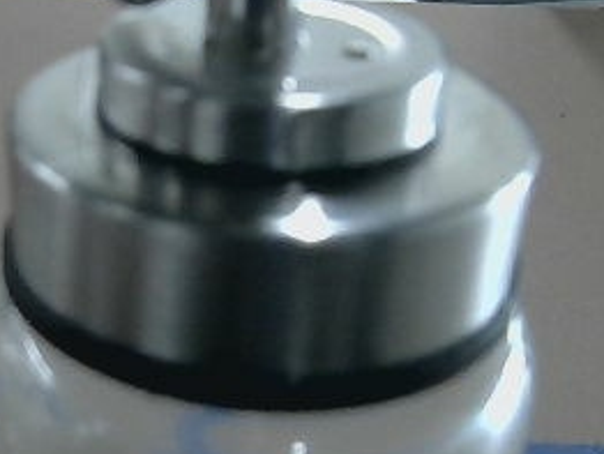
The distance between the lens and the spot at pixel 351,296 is 0.093 m.
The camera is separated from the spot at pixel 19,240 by 0.097 m.
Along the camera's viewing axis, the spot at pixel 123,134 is 0.096 m out.
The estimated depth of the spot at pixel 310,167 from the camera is 0.093 m.
